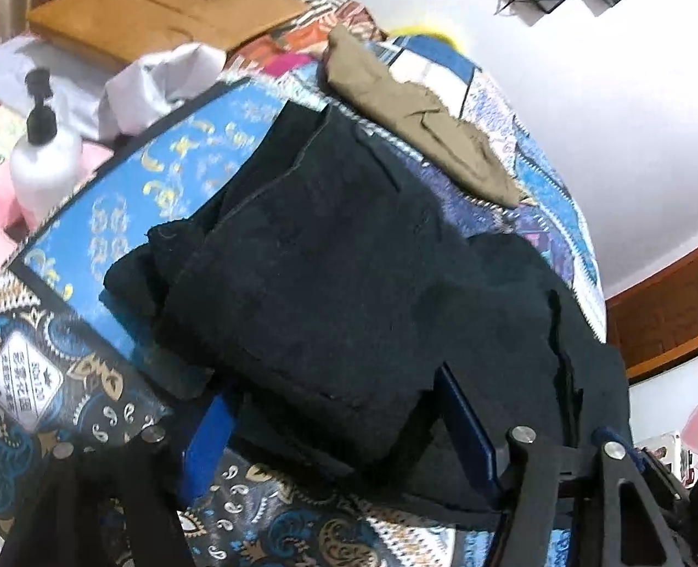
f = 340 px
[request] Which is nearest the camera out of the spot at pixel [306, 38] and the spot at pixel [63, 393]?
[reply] spot at pixel [63, 393]
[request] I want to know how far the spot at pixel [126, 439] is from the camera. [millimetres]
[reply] 93
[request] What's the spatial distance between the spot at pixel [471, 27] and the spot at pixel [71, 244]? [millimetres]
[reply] 1701
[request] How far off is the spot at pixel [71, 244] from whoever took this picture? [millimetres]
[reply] 105
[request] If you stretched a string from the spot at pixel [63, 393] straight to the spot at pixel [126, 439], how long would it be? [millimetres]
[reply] 29
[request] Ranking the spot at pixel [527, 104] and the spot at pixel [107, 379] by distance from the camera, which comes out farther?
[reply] spot at pixel [527, 104]
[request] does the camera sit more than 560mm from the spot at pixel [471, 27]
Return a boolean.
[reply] true
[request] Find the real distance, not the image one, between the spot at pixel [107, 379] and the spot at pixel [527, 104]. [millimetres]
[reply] 1866
